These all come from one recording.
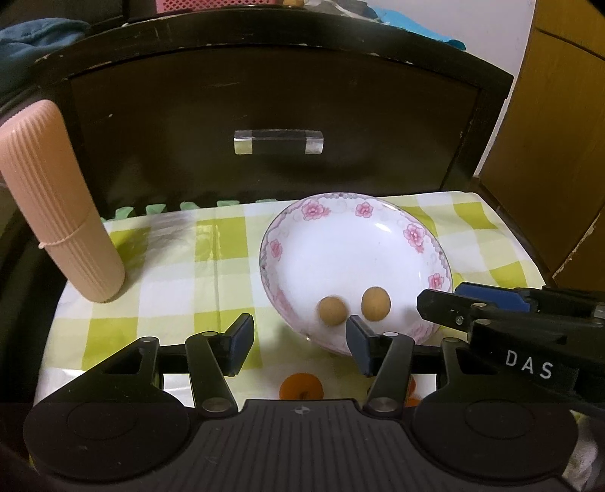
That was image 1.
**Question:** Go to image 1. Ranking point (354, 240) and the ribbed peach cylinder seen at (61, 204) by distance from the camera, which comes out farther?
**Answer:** point (354, 240)

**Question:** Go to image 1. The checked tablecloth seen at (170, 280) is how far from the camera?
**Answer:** approx. 25.8 centimetres

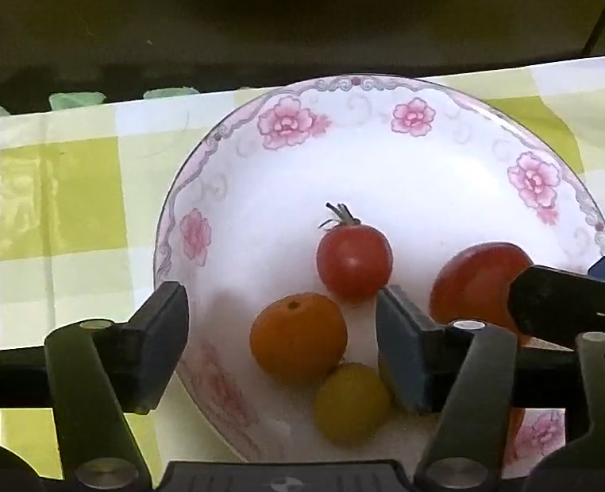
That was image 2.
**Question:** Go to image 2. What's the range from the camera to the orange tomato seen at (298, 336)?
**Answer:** approx. 19.3 centimetres

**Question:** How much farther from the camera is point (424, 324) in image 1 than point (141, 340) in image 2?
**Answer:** 11.4 centimetres

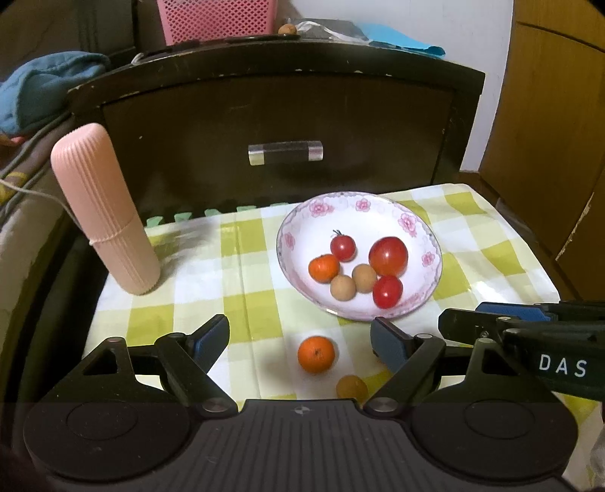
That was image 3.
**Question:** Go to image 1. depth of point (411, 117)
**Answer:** approx. 27.4 centimetres

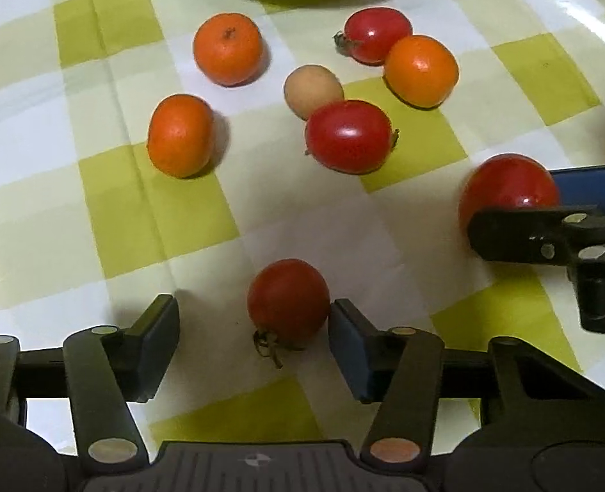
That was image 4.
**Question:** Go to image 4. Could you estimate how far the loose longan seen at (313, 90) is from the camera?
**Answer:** approx. 19.7 centimetres

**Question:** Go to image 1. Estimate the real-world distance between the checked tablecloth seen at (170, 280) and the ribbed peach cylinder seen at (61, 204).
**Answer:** approx. 13.6 centimetres

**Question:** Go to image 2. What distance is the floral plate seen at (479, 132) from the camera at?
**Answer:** approx. 25.9 centimetres

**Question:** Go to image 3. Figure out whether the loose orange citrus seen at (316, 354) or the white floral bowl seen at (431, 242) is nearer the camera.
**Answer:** the loose orange citrus

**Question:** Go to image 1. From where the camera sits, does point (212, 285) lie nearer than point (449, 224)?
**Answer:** yes

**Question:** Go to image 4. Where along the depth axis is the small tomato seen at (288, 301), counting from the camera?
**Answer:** approx. 15.9 centimetres

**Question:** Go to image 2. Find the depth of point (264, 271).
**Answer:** approx. 23.1 centimetres

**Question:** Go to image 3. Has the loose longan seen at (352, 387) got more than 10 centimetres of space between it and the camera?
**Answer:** yes

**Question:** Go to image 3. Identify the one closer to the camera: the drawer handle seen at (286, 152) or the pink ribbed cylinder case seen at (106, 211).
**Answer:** the pink ribbed cylinder case

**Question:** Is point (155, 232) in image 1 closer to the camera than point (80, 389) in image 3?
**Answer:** no

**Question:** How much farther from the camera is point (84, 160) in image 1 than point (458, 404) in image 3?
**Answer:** 19.6 centimetres

